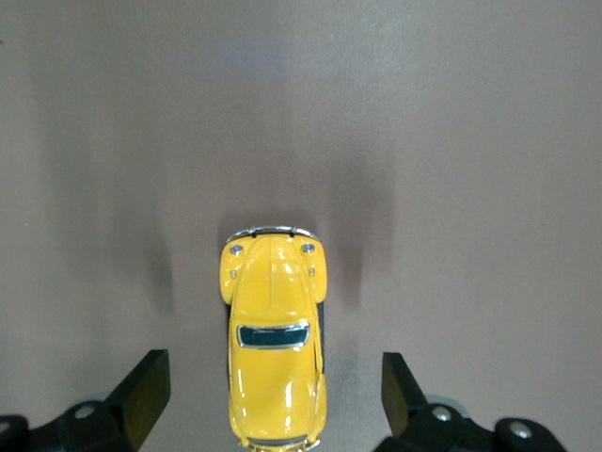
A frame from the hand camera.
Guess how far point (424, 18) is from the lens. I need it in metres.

About 0.162 m.

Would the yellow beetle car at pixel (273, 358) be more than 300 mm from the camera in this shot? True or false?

false

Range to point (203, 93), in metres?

Close to 0.163 m.

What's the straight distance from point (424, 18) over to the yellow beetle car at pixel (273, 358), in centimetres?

My estimate is 16.1 cm.

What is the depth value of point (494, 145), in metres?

Approximately 0.172 m.

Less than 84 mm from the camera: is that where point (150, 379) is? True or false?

false

